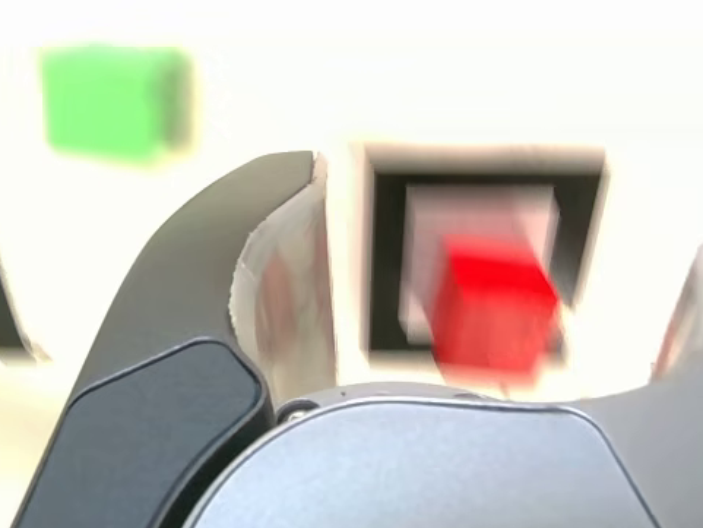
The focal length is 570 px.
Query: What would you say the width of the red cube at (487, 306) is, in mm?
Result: Looks like 51 millimetres.
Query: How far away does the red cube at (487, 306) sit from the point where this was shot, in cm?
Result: 21.7 centimetres.
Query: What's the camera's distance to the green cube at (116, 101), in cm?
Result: Its depth is about 18.3 centimetres.
